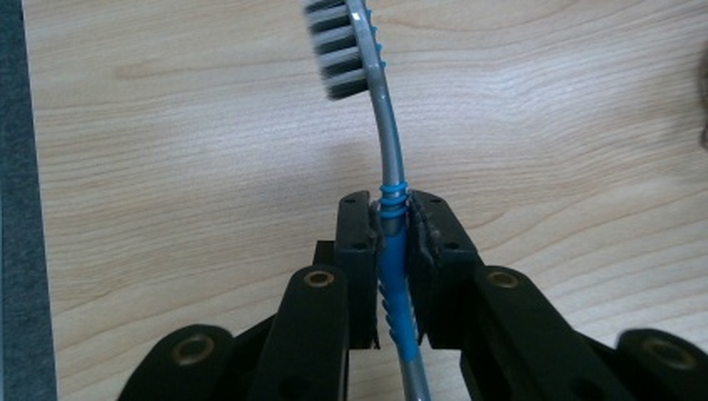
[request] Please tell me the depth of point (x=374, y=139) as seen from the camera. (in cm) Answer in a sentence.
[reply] Point (x=374, y=139) is at a depth of 15.4 cm.
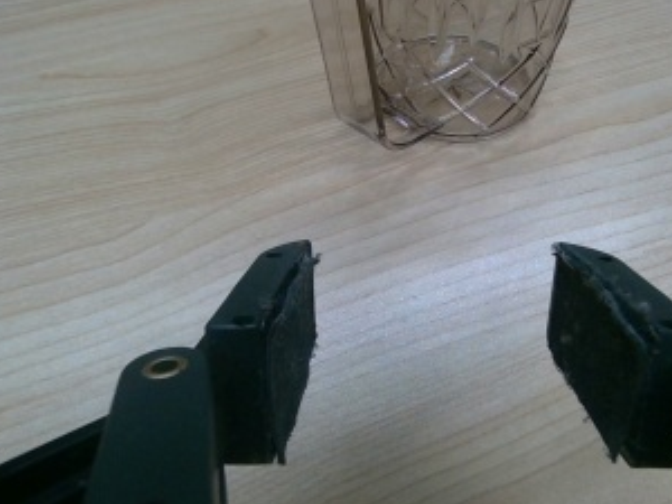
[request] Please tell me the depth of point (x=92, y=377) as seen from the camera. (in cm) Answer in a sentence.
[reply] Point (x=92, y=377) is at a depth of 15.0 cm.
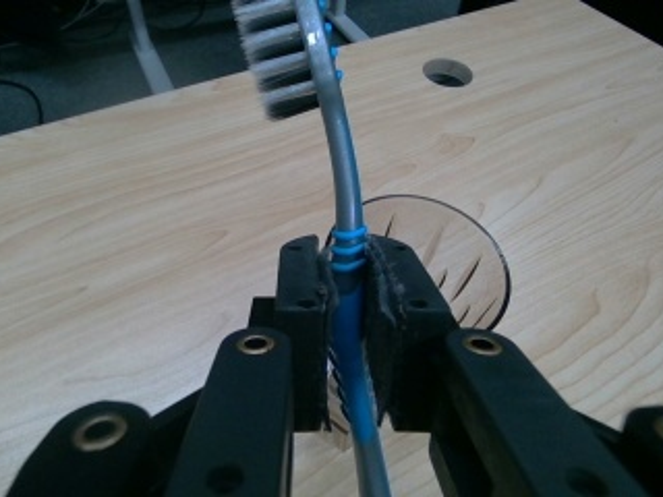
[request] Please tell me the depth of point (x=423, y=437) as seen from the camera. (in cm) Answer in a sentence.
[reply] Point (x=423, y=437) is at a depth of 24.8 cm.
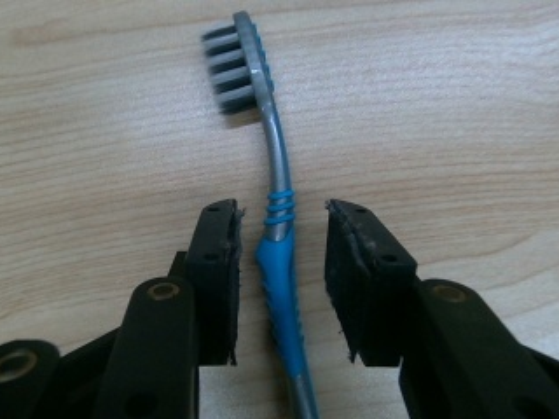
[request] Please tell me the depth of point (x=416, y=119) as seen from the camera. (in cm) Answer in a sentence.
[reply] Point (x=416, y=119) is at a depth of 11.9 cm.
